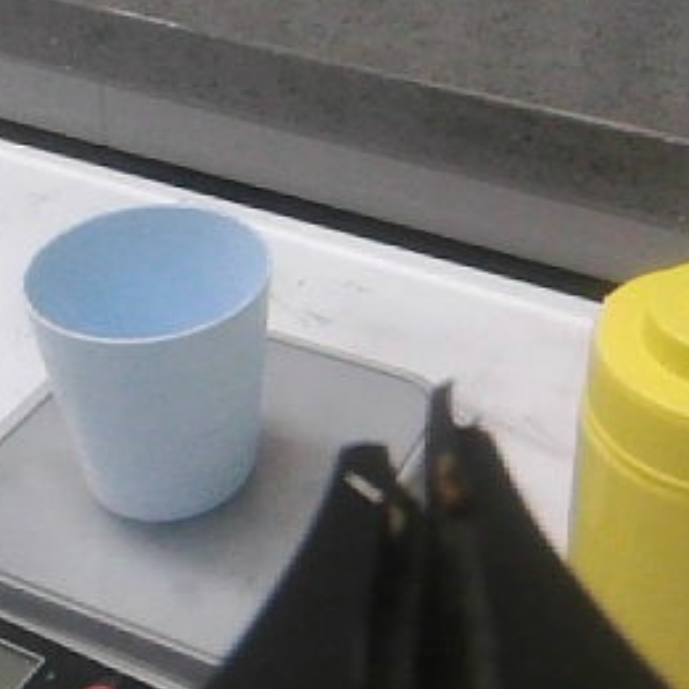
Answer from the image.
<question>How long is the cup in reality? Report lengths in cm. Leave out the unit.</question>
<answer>10.0</answer>
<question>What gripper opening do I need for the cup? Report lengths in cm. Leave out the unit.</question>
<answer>6.6</answer>
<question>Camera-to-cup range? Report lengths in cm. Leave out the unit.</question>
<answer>42.8</answer>
